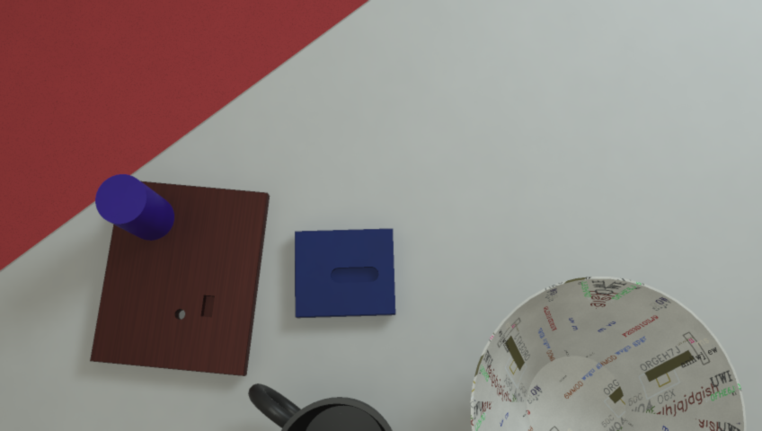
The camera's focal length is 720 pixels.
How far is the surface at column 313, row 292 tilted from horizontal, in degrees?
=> 0°
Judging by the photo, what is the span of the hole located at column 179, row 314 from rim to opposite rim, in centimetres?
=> 0.7 centimetres
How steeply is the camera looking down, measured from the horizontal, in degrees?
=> 78°
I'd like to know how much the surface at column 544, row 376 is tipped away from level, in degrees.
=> 0°
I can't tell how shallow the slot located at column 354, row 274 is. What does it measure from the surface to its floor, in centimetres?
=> 0.5 centimetres
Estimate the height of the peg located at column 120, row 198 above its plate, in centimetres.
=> 6.1 centimetres
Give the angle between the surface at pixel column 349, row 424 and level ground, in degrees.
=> 0°
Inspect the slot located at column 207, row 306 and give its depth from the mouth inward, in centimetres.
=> 0.8 centimetres
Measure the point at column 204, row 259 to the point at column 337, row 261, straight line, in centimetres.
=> 9.3 centimetres
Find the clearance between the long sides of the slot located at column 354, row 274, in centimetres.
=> 1.1 centimetres
